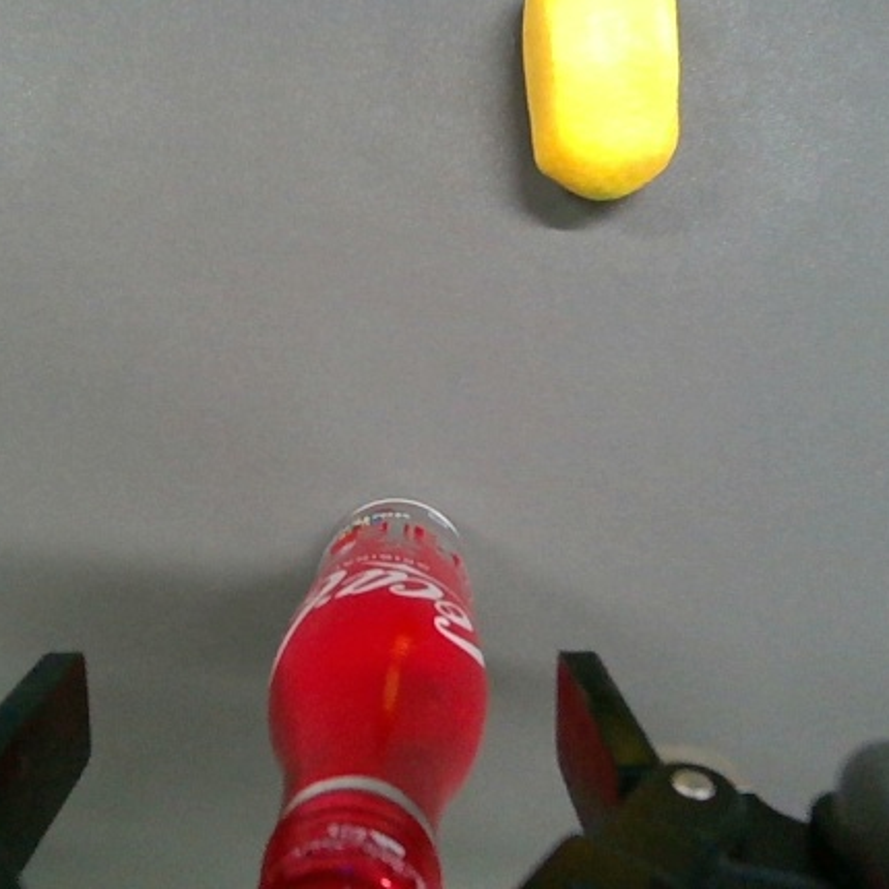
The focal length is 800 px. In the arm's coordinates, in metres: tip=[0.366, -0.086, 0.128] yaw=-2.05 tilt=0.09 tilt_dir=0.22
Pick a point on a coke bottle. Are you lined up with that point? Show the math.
Coke bottle: pixel (383, 703)
Spot straight below the gripper: (324, 634)
Offset right in the picture ≈ 0.014 m
Offset up in the picture ≈ -0.006 m
Picture right, in the arm's axes = (cos(yaw), sin(yaw)) = (cos(-2.05), sin(-2.05)) = (-0.461, -0.887)
Picture up, in the arm's axes = (-sin(yaw), cos(yaw)) = (0.887, -0.461)
Move = offset right × picture right + offset up × picture up = 0.014 × (-0.461, -0.887) + (-0.006) × (0.887, -0.461) = (-0.012, -0.010) m
Target = tip + move = (0.366, -0.086) + (-0.012, -0.010) = (0.354, -0.096) m
Distance to move = √((-0.012)² + (-0.010)²) = 0.016 m
Lined up (within 0.02 m)? 0.016 < 0.02, so yes
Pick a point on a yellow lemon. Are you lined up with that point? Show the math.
Yellow lemon: pixel (602, 60)
Spot straight below the gripper: (324, 634)
Offset right in the picture ≈ 0.077 m
Offset up in the picture ≈ 0.146 m
Picture right, in the arm's axes = (cos(yaw), sin(yaw)) = (cos(-2.05), sin(-2.05)) = (-0.461, -0.887)
Picture up, in the arm's axes = (-sin(yaw), cos(yaw)) = (0.887, -0.461)
Move = offset right × picture right + offset up × picture up = 0.077 × (-0.461, -0.887) + 0.146 × (0.887, -0.461) = (0.094, -0.136) m
Target = tip + move = (0.366, -0.086) + (0.094, -0.136) = (0.460, -0.222) m
Distance to move = √(0.094² + (-0.136)²) = 0.165 m
Lined up (within 0.02 m)? 0.165 ≥ 0.02, so no
